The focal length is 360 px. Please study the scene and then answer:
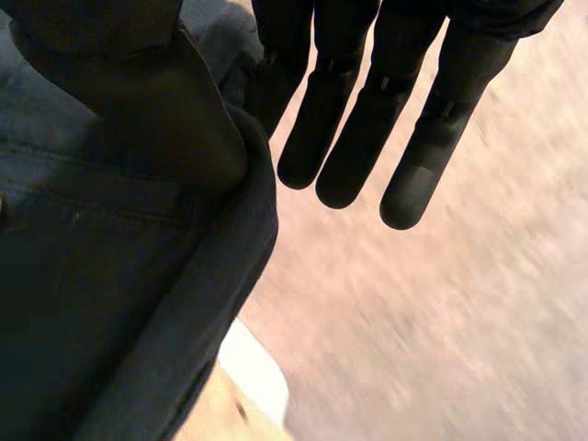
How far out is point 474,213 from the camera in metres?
0.674

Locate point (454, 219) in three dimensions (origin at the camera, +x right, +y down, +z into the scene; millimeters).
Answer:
(308, 3, 680)

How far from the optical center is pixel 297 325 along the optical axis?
29.45 inches

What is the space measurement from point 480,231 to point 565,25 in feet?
1.238

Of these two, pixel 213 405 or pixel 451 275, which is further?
pixel 451 275

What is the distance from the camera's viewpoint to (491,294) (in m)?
0.689

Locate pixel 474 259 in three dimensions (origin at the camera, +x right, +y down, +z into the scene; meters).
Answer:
(0.349, 0.080, 0.685)

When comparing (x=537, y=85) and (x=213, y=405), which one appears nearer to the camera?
(x=213, y=405)

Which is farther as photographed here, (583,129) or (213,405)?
(583,129)

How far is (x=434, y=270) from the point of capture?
69.7 cm

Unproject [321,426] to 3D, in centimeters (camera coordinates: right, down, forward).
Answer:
(6.5, 44.9, 77.2)

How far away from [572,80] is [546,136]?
10.1 cm

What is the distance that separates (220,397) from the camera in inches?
16.26

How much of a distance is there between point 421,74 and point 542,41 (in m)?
0.208

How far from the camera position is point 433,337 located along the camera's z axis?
0.715m

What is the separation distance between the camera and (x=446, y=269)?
0.694m

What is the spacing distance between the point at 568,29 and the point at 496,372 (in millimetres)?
638

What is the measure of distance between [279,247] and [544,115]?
53.9 centimetres

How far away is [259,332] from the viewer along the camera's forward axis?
2.497 feet

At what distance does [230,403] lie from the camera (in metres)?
0.420

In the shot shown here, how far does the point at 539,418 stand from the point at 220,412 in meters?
0.676
